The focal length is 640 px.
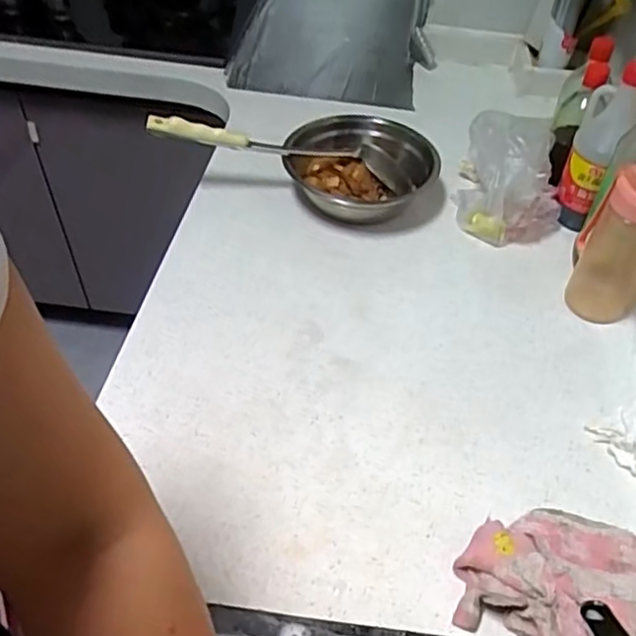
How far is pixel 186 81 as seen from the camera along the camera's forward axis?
3.879 feet

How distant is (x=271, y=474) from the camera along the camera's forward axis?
59.8 cm

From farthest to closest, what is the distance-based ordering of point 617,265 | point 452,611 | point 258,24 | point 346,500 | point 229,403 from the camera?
point 258,24 → point 617,265 → point 229,403 → point 346,500 → point 452,611

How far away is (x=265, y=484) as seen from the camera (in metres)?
0.59

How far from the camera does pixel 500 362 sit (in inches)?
28.29

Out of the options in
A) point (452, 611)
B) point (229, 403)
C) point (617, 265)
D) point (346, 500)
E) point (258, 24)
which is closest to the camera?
point (452, 611)

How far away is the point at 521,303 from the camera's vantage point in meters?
0.80

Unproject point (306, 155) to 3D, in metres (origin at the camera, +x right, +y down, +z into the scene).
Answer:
(-0.014, -0.219, 0.886)

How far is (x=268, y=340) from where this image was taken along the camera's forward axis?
715 millimetres

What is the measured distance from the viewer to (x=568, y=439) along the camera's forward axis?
652mm

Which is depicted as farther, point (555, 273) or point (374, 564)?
point (555, 273)

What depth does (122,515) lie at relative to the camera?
31.7 centimetres

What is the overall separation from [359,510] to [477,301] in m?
0.33

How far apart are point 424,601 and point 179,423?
285 millimetres

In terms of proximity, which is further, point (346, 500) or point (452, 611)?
point (346, 500)

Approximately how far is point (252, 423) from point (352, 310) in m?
0.19

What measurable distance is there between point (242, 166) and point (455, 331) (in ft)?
1.30

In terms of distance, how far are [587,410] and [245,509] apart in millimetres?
379

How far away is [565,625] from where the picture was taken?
1.621ft

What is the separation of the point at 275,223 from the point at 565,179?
0.42 meters

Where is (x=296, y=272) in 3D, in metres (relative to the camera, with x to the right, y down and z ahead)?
(-0.026, -0.056, 0.805)

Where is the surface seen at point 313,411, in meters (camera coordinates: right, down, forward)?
(-0.004, 0.095, 0.649)

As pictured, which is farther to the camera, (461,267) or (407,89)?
(407,89)
